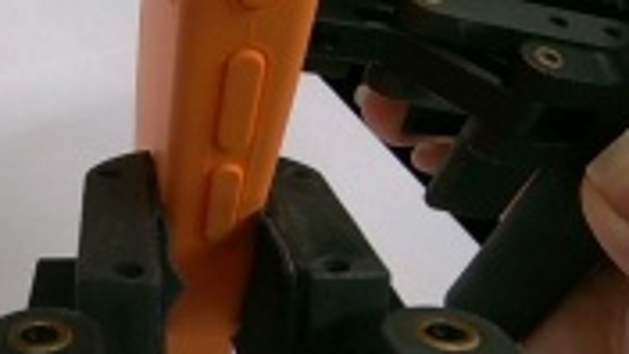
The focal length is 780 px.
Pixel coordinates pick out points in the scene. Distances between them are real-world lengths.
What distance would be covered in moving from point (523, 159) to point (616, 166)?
0.02m

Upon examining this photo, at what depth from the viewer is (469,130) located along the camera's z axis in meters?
0.15

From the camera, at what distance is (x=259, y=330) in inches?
3.75

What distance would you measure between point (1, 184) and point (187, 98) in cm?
20.7

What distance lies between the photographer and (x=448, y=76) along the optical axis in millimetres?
147

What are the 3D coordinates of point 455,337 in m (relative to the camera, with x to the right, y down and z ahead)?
(0.013, 0.016, 0.080)

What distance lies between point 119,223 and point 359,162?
1.280ft

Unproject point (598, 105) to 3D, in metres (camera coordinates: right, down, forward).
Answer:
(0.046, -0.012, 0.144)

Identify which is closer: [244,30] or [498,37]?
[244,30]

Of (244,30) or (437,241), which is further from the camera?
(437,241)

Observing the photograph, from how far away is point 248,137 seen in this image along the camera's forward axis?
89 millimetres

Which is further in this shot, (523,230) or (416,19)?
(523,230)

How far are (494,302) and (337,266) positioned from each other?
14.0cm

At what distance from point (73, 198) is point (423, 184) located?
0.933 feet

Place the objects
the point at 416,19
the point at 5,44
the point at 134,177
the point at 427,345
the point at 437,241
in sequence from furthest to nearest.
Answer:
the point at 437,241, the point at 5,44, the point at 416,19, the point at 134,177, the point at 427,345

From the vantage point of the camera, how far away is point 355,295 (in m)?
0.08

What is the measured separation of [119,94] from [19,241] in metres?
0.12

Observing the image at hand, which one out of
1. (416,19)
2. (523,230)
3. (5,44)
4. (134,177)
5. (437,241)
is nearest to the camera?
(134,177)

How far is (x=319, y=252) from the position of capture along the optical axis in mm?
87

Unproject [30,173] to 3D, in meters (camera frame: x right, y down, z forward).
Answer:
(-0.107, -0.002, 0.280)

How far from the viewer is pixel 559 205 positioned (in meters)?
0.20

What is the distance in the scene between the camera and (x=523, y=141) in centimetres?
14.8

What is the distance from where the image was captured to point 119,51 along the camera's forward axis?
37.6 centimetres
